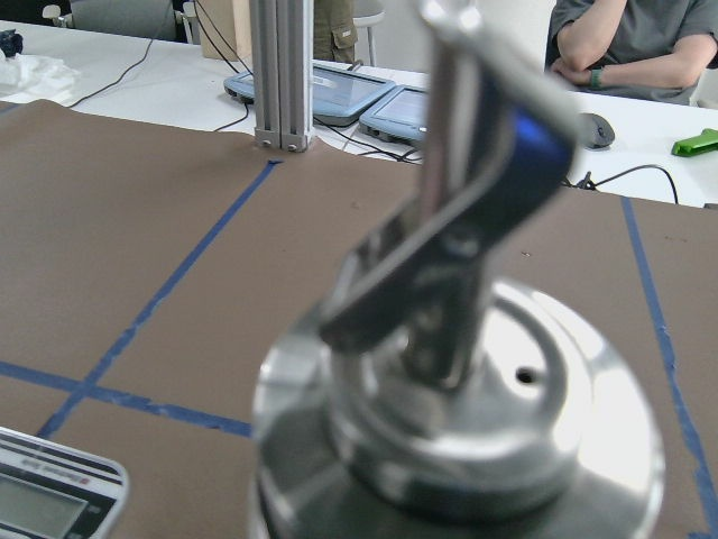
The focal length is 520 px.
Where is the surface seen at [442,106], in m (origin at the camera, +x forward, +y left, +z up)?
(0.100, -0.016, 0.031)

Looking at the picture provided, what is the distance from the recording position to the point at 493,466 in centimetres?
11.4

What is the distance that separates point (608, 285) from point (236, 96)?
824 mm

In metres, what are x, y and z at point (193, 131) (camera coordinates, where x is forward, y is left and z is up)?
(0.670, 0.215, 0.175)

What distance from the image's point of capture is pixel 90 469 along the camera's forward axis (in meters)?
0.278

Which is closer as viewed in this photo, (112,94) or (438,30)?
(438,30)

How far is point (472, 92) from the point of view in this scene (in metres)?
0.095

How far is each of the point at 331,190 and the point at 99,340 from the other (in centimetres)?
28.4

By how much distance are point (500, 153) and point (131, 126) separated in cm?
68.2

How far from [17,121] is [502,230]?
760 millimetres

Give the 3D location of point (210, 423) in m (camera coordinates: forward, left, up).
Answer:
(0.328, 0.095, -0.099)

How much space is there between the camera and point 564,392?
12.9 cm

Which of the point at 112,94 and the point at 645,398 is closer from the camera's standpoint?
the point at 645,398

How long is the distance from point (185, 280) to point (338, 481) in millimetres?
348

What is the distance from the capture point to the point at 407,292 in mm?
115

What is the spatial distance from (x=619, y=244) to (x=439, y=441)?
0.467m

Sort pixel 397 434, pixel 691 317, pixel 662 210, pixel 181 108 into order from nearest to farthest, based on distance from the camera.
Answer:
1. pixel 397 434
2. pixel 691 317
3. pixel 662 210
4. pixel 181 108

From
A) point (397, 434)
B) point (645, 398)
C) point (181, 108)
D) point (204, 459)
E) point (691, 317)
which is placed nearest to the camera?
point (397, 434)

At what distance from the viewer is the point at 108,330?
1.271ft

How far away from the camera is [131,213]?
0.513 meters

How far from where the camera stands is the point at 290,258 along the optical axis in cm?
46.7

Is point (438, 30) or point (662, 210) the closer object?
point (438, 30)

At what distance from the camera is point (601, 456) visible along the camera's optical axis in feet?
0.409
